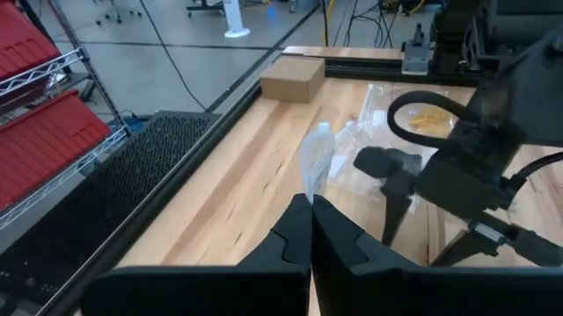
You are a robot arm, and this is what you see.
the small cardboard box est. width (mm): 132
